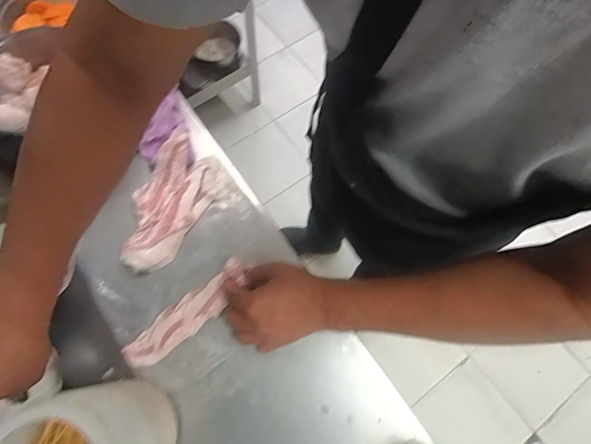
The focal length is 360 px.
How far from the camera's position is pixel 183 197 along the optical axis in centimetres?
54.8

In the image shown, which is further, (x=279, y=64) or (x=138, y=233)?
(x=279, y=64)

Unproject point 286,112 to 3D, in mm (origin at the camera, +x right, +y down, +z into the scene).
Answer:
(-42, -470, 1561)

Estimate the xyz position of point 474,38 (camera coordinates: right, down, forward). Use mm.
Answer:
(90, -93, 186)

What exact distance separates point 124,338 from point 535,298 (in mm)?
486

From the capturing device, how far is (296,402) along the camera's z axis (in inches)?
18.75

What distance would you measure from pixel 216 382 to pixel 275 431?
97 mm

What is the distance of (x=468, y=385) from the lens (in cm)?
126.6

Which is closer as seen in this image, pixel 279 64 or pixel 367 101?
pixel 367 101

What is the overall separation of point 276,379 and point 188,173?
1.075ft

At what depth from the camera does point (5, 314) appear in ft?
1.031

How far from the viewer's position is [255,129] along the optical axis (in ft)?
5.010

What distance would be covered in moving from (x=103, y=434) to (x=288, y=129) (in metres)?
1.364

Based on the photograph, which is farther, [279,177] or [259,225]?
[279,177]

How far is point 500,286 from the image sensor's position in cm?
32.4

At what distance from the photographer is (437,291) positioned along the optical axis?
35.3 centimetres

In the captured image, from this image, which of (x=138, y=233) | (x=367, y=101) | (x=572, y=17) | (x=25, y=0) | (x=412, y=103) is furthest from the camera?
(x=25, y=0)

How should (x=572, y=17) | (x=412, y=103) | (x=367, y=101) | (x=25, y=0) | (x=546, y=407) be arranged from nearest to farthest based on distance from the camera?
1. (x=572, y=17)
2. (x=412, y=103)
3. (x=367, y=101)
4. (x=25, y=0)
5. (x=546, y=407)

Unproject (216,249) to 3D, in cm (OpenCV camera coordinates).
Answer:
(-11.9, 4.1, 53.7)

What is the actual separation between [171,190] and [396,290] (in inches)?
14.25

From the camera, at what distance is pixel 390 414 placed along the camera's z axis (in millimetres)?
462

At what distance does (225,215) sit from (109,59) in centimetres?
28.7

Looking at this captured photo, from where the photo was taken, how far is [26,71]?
514 mm
